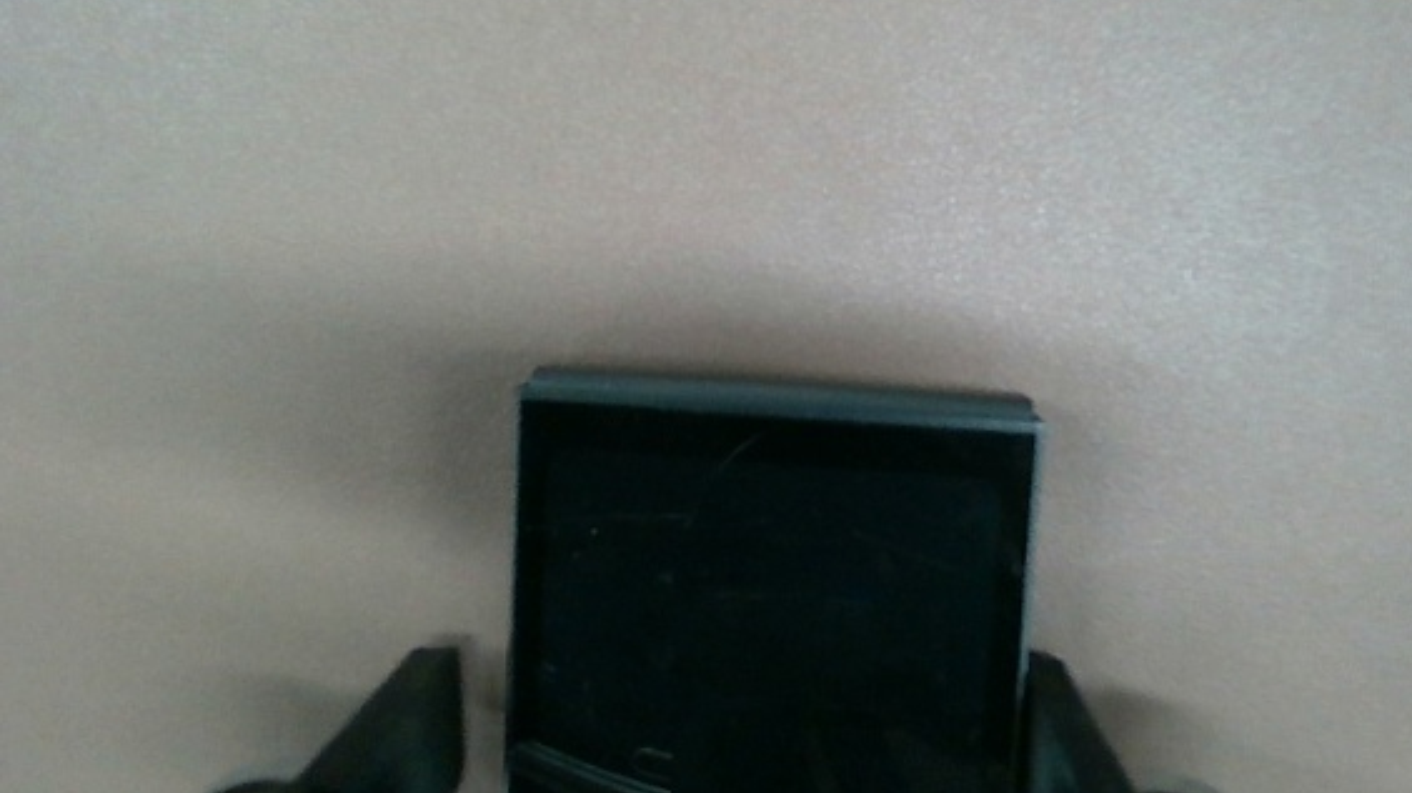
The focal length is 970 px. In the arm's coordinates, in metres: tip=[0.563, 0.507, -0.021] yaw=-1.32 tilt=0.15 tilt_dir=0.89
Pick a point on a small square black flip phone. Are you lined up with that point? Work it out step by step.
Small square black flip phone: pixel (774, 641)
Going straight down, the gripper lands at: (743, 678)
Gap right in the picture ≈ 0.009 m
Gap up in the picture ≈ 0.017 m
Picture right, in the arm's axes = (cos(yaw), sin(yaw)) = (cos(-1.32), sin(-1.32)) = (0.248, -0.969)
Picture up, in the arm's axes = (-sin(yaw), cos(yaw)) = (0.969, 0.248)
Move = gap right × picture right + gap up × picture up = 0.009 × (0.248, -0.969) + 0.017 × (0.969, 0.248) = (0.019, -0.005) m
Goal = tip + move = (0.563, 0.507) + (0.019, -0.005) = (0.582, 0.502) m
Length of the move = √(0.019² + (-0.005)²) = 0.01965 m
Lined up (within 0.02 m)? 0.01965 < 0.02, so yes
